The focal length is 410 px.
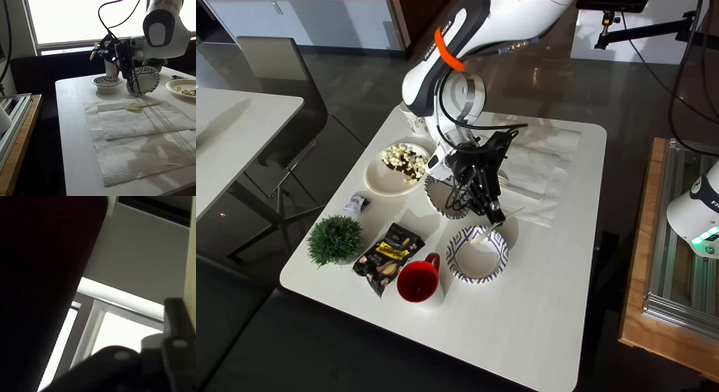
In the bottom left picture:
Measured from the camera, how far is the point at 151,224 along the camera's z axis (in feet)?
3.773

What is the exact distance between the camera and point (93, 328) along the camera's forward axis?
118.3 centimetres

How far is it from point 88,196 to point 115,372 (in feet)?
3.113

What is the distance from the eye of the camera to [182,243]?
3.753 ft

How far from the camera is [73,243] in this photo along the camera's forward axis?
0.980 meters

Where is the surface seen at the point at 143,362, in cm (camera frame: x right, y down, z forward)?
(1.4, 2.1, 12.4)

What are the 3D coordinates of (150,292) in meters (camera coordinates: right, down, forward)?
(0.141, -0.004, 1.092)

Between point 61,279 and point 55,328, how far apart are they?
0.113 meters

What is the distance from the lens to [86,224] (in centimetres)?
101.0

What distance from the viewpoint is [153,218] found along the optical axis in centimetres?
115.5

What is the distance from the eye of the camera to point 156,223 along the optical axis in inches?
45.35

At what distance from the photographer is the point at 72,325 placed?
118.4cm

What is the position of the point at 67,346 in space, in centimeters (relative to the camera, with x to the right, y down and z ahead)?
(-8.2, 14.5, 116.7)

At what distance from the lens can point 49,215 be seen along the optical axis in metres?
0.977
